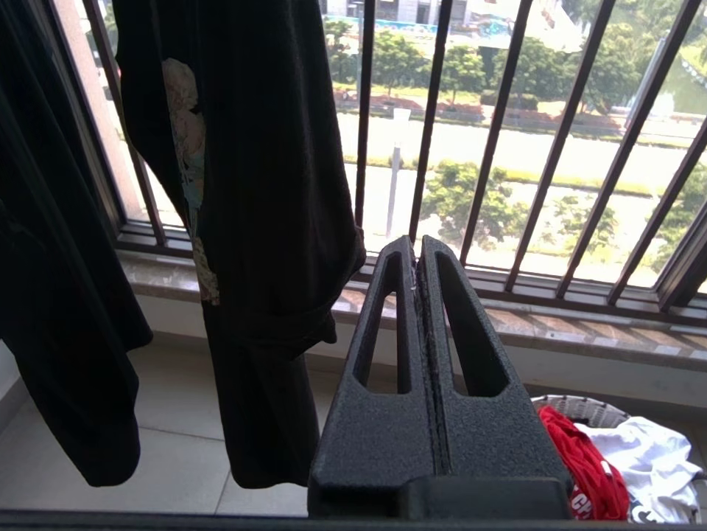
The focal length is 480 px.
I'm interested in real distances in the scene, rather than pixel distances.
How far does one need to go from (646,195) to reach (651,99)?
0.236 metres

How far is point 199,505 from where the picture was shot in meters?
1.167

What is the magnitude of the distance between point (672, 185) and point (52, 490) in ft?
5.265

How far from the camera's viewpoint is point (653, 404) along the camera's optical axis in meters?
1.274

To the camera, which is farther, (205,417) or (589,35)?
(205,417)

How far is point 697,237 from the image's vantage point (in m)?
1.072

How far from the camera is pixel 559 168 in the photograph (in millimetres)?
1018

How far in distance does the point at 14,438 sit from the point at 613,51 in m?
1.687

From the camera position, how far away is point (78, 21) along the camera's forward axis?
111.0 cm

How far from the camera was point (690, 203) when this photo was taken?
104.1 centimetres

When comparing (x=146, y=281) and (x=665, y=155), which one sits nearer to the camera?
(x=665, y=155)

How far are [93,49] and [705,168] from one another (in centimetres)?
139.3

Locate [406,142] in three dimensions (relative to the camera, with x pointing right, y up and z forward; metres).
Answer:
(0.119, 0.268, 1.050)

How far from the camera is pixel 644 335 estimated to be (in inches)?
45.99

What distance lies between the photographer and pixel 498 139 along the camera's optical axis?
99.2 centimetres

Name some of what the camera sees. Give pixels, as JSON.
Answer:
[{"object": "black shirt", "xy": [247, 185]}]

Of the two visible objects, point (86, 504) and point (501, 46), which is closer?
point (501, 46)

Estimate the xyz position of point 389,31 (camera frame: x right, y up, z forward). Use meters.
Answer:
(0.069, 0.438, 0.901)
